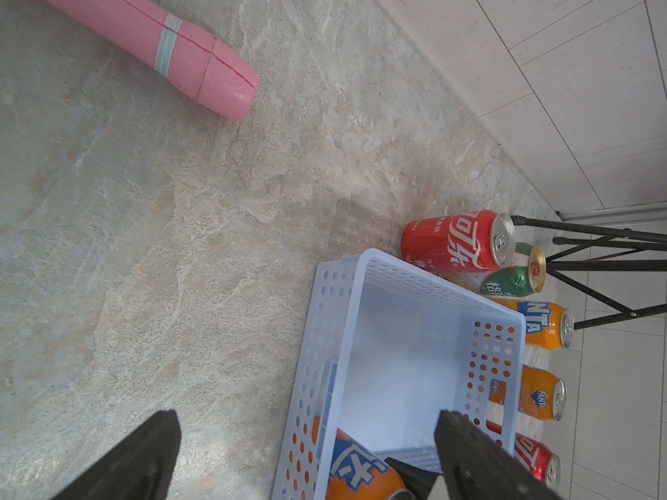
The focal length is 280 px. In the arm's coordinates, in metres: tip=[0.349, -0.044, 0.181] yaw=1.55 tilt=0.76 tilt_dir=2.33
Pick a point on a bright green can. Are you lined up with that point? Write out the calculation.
Bright green can: at (518, 280)
Spot straight below the gripper: (196, 334)
Offset right in the picture ≈ 0.333 m
Offset up in the picture ≈ 0.040 m
Picture right, in the arm's axes = (cos(yaw), sin(yaw)) = (cos(1.55), sin(1.55)) = (0.021, 1.000)
Picture up, in the arm's axes = (-sin(yaw), cos(yaw)) = (-1.000, 0.021)
Move = offset right × picture right + offset up × picture up = 0.333 × (0.021, 1.000) + 0.040 × (-1.000, 0.021) = (-0.033, 0.334) m
New position = tip + move = (0.349, -0.044) + (-0.033, 0.334) = (0.316, 0.290) m
Distance to move = √((-0.033)² + 0.334²) = 0.336 m
Lined up (within 0.02 m)? 0.336 ≥ 0.02, so no
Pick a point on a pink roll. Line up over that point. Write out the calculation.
Pink roll: at (176, 47)
Spot straight below the gripper: (196, 334)
Offset right in the picture ≈ -0.025 m
Offset up in the picture ≈ 0.191 m
Picture right, in the arm's axes = (cos(yaw), sin(yaw)) = (cos(1.55), sin(1.55)) = (0.021, 1.000)
Picture up, in the arm's axes = (-sin(yaw), cos(yaw)) = (-1.000, 0.021)
Move = offset right × picture right + offset up × picture up = -0.025 × (0.021, 1.000) + 0.191 × (-1.000, 0.021) = (-0.192, -0.021) m
New position = tip + move = (0.349, -0.044) + (-0.192, -0.021) = (0.157, -0.065) m
Distance to move = √((-0.192)² + (-0.021)²) = 0.193 m
Lined up already (within 0.02 m)? 0.193 ≥ 0.02, so no
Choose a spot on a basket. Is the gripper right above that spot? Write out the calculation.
Basket: at (404, 337)
Spot straight below the gripper: (196, 334)
Offset right in the picture ≈ 0.260 m
Offset up in the picture ≈ -0.033 m
Picture right, in the arm's axes = (cos(yaw), sin(yaw)) = (cos(1.55), sin(1.55)) = (0.021, 1.000)
Picture up, in the arm's axes = (-sin(yaw), cos(yaw)) = (-1.000, 0.021)
Move = offset right × picture right + offset up × picture up = 0.260 × (0.021, 1.000) + (-0.033) × (-1.000, 0.021) = (0.038, 0.259) m
New position = tip + move = (0.349, -0.044) + (0.038, 0.259) = (0.387, 0.215) m
Distance to move = √(0.038² + 0.259²) = 0.262 m
Lined up (within 0.02 m)? 0.262 ≥ 0.02, so no
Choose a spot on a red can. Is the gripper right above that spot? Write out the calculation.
Red can: at (466, 242)
Spot straight below the gripper: (196, 334)
Offset right in the picture ≈ 0.243 m
Offset up in the picture ≈ 0.077 m
Picture right, in the arm's axes = (cos(yaw), sin(yaw)) = (cos(1.55), sin(1.55)) = (0.021, 1.000)
Picture up, in the arm's axes = (-sin(yaw), cos(yaw)) = (-1.000, 0.021)
Move = offset right × picture right + offset up × picture up = 0.243 × (0.021, 1.000) + 0.077 × (-1.000, 0.021) = (-0.072, 0.245) m
New position = tip + move = (0.349, -0.044) + (-0.072, 0.245) = (0.277, 0.201) m
Distance to move = √((-0.072)² + 0.245²) = 0.255 m
Lined up (within 0.02 m)? 0.255 ≥ 0.02, so no
